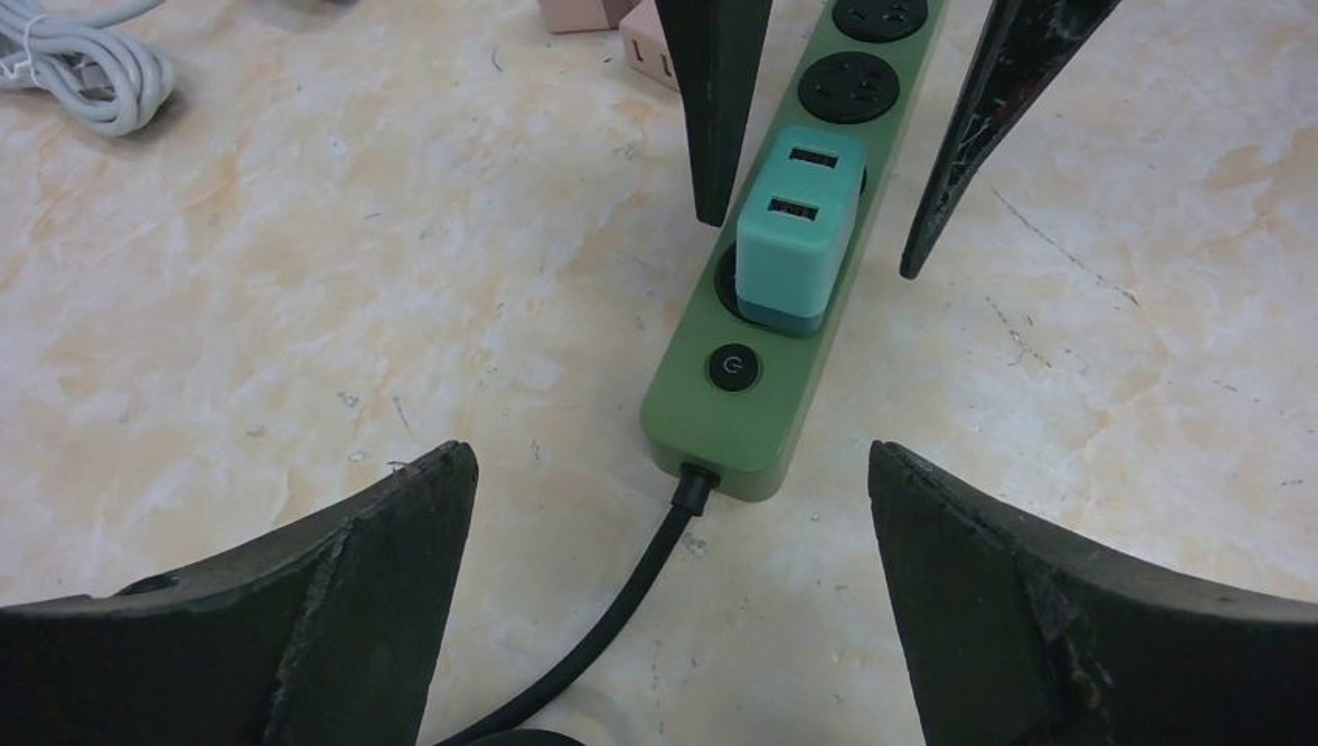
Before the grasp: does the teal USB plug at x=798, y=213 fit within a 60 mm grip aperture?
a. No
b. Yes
b. Yes
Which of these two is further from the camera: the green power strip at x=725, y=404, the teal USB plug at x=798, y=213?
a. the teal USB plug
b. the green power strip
b. the green power strip
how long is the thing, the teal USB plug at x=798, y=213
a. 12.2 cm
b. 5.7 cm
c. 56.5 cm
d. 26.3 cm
b. 5.7 cm
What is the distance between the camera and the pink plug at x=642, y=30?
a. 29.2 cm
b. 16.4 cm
a. 29.2 cm
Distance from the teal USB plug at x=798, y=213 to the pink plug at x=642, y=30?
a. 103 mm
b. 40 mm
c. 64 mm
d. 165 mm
d. 165 mm
